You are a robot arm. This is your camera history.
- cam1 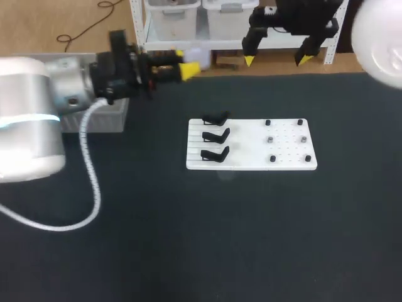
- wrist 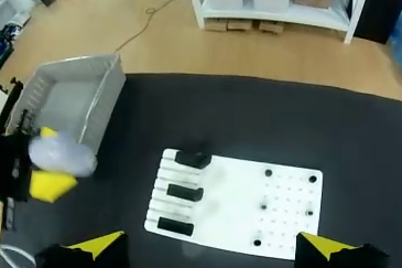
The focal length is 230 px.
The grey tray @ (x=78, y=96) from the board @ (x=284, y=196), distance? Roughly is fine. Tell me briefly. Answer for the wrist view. Estimated: 568 millimetres.
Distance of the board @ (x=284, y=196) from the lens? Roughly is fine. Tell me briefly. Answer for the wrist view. The board @ (x=284, y=196) sits about 379 millimetres away.
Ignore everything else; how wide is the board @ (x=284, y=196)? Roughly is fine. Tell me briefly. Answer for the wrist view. Maybe 158 millimetres.
